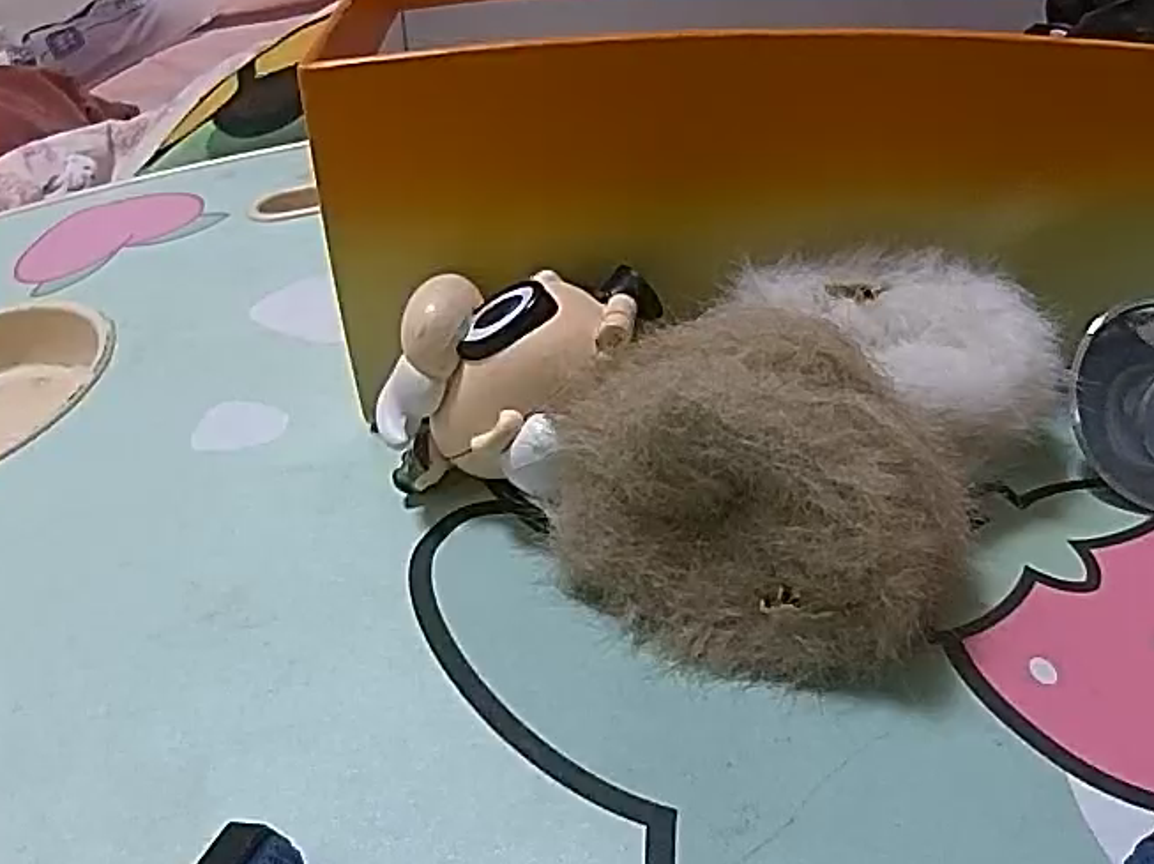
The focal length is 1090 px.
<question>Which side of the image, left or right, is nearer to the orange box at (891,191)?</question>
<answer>Right.</answer>
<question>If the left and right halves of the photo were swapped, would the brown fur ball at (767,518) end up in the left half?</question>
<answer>Yes.</answer>
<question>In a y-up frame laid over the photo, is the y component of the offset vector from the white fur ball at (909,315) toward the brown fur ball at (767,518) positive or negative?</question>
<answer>Negative.</answer>
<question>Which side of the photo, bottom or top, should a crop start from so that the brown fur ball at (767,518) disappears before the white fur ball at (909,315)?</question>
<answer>Bottom.</answer>
